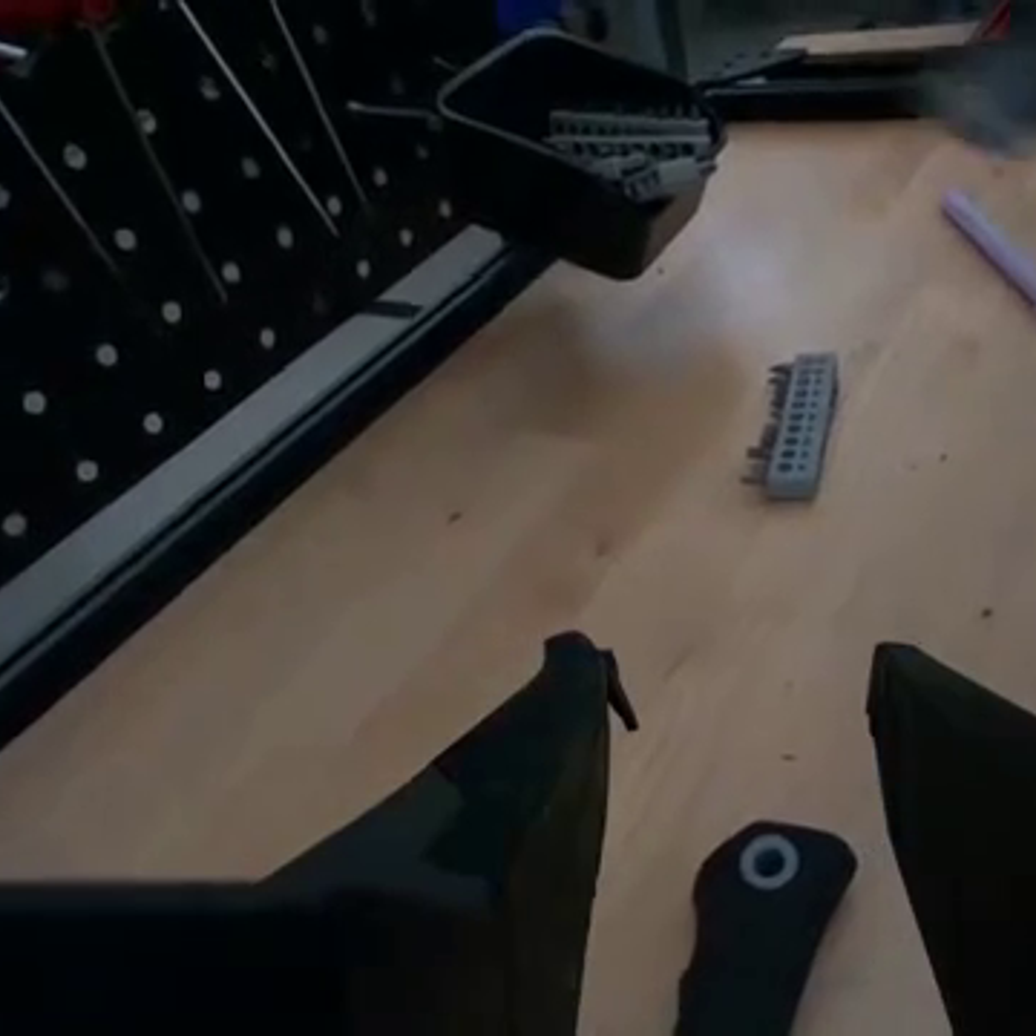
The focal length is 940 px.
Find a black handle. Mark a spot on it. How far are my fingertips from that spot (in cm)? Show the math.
Where the fingertips would meet: at (735, 689), depth ≈ 11.0 cm
Black handle: at (758, 919), depth ≈ 22.4 cm
Ahead = object depth - fingertip depth = 22.4 - 11.0 = 11.4 cm
Right of the fingertips ≈ 1.6 cm
Down from the fingertips ≈ 7.6 cm
Straight-line distance = √(ahead² + right² + down²) = √(11.4² + 1.6² + 7.6²) = 13.8 cm
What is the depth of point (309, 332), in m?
0.430
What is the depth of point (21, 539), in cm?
34.3
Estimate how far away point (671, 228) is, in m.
0.421
